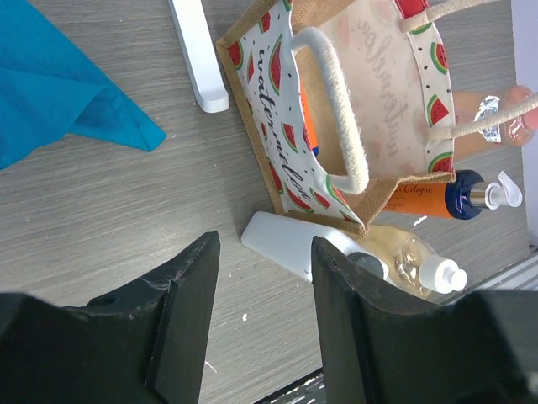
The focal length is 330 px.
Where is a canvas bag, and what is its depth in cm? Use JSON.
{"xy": [371, 69], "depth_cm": 36.7}
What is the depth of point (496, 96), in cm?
34.1
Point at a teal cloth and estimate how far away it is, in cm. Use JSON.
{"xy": [55, 93], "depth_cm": 28.5}
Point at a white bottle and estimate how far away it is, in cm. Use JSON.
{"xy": [279, 237], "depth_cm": 31.0}
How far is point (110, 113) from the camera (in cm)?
32.0
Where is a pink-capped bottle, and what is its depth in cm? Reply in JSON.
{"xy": [473, 105], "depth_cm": 35.5}
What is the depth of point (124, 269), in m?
0.344
